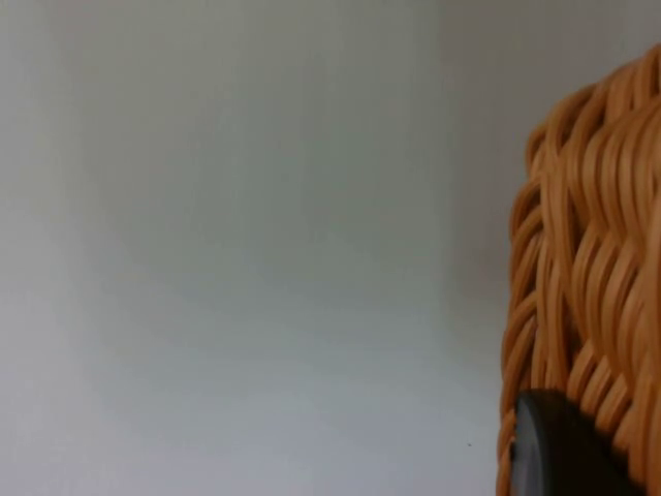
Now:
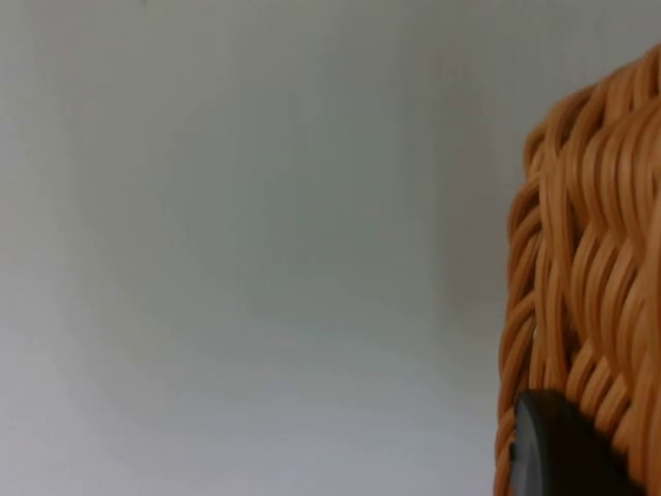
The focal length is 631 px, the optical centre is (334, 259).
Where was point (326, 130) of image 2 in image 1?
[382, 22]
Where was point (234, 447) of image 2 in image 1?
[286, 346]
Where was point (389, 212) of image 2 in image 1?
[444, 113]
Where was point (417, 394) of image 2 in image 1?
[466, 301]
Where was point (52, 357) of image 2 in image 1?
[109, 250]
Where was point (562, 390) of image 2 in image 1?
on the gripper
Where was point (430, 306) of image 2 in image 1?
[482, 212]
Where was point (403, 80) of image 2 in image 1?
out of view
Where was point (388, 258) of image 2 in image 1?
[442, 162]
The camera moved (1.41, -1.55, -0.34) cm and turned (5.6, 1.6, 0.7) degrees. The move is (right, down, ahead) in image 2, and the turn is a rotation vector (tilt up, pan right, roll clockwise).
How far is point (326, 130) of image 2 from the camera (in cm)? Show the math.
Same point in image 1: (382, 22)
Lens distortion: small
Without the rotation = (382, 22) rotated by (-5.6, -1.6, -0.7) degrees = (361, 90)
Parallax in y = 90 - 130 = -40 px
Pixels from centre = 90 - 259 = -169 px
Depth = (focal length × move down - pixels from centre × move ahead) / parallax = (631 × (-1.55) - (-169) × (-0.34)) / (-40) = (-978.05 - 57.46) / (-40) = -1035.51 / (-40) = 25.9 cm
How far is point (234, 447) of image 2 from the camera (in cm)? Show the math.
Same point in image 1: (286, 346)
Lens distortion: small
Without the rotation = (286, 346) rotated by (-5.6, -1.6, -0.7) degrees = (269, 411)
Parallax in y = 411 - 447 = -36 px
Pixels from centre = 411 - 259 = 152 px
Depth = (focal length × move down - pixels from centre × move ahead) / parallax = (631 × (-1.55) - 152 × (-0.34)) / (-36) = (-978.05 - (-51.68)) / (-36) = -926.37 / (-36) = 25.7 cm
